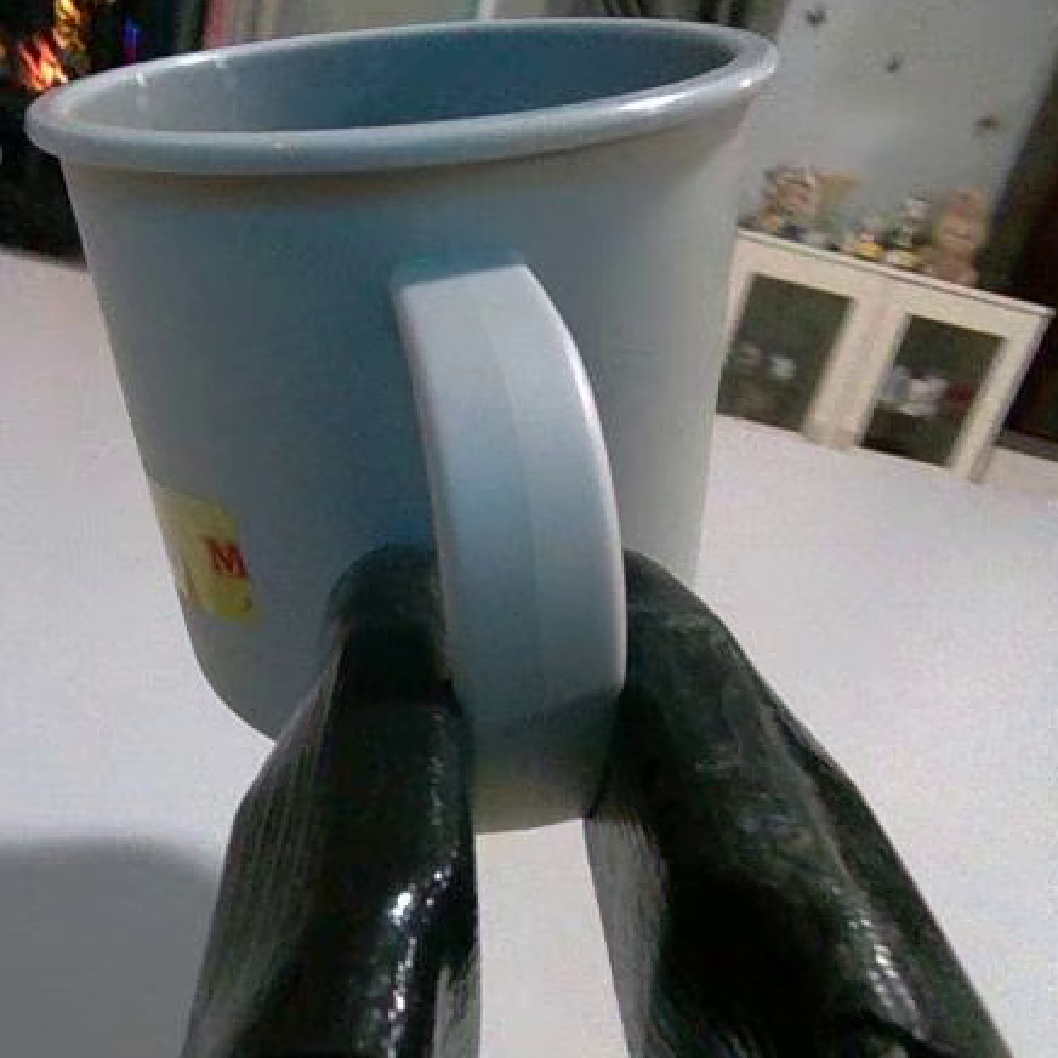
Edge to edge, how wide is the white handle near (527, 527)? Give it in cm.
1.2 cm, roughly.

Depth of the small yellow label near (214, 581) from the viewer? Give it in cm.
It's about 12.4 cm away.

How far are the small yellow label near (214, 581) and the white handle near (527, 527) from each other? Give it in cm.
~6.7 cm

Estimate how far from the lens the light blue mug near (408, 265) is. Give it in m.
Depth: 0.087 m.

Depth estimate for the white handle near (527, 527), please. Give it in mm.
It's 66 mm away.

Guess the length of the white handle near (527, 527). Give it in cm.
My estimate is 4.4 cm.

